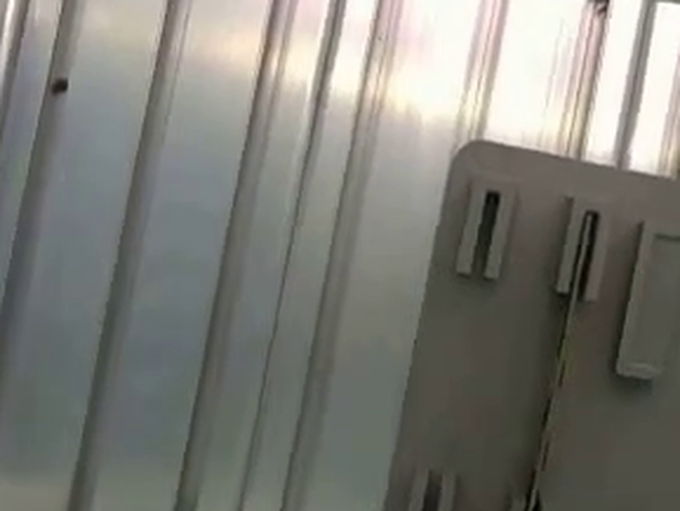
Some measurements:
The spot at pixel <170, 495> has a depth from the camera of 37 centimeters.
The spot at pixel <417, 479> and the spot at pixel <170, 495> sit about 10 centimeters from each other.
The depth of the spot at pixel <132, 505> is 38 centimeters.
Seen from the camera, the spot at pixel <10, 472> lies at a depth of 38 centimeters.
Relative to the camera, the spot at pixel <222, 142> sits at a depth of 37 centimeters.
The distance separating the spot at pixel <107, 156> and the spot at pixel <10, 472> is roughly 13 centimeters.
